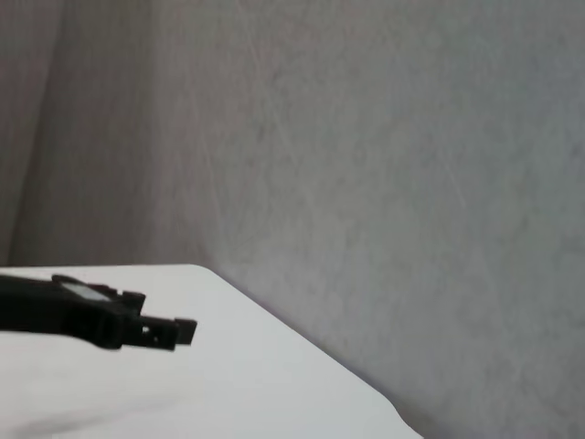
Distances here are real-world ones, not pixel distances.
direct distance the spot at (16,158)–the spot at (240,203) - 33.2 inches.
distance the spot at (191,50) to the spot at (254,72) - 7.2 inches.
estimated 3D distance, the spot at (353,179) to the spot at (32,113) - 40.7 inches.
